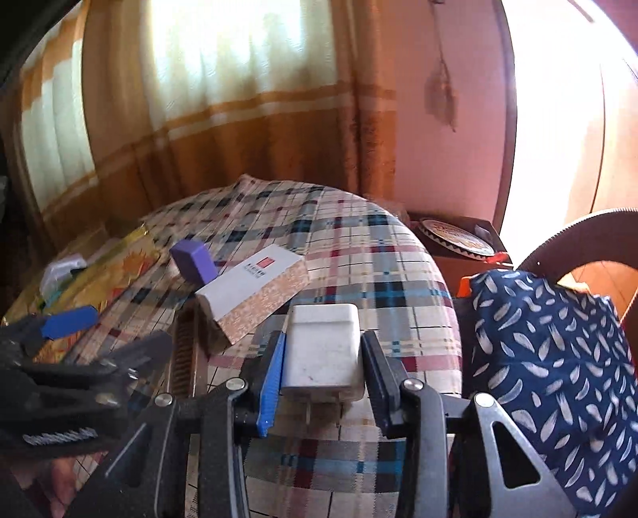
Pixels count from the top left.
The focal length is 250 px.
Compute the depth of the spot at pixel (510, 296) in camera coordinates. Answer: ~232 millimeters
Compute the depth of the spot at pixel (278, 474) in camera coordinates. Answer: ~81 millimeters
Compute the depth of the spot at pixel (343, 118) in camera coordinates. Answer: ~499 millimeters
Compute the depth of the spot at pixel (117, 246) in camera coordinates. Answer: ~200 millimeters
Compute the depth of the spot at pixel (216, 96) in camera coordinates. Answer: ~477 millimeters
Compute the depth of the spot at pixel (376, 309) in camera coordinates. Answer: ~155 millimeters
